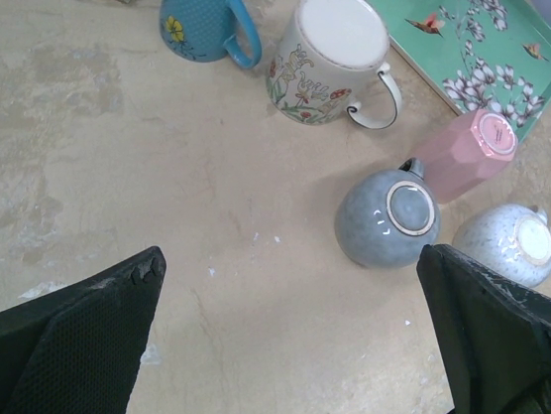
(1) If the picture stays fixed, which way must the frame move to put the yellow flower near (172, 24) in the centre, left or right?
Solution: left
(2) If this photo were printed across a two-page spread, which page would the yellow flower near (172, 24) be on, left or right?
Solution: left
(3) If this photo were rotated a full 360 degrees, would the floral mug near (330, 57) end up to the right or left of the blue dotted mug near (201, 10)?
Solution: right
(4) If the blue dotted mug near (201, 10) and the floral mug near (330, 57) exchange spots in this image, where does the floral mug near (330, 57) sit relative to the blue dotted mug near (201, 10), right or left?
Solution: left
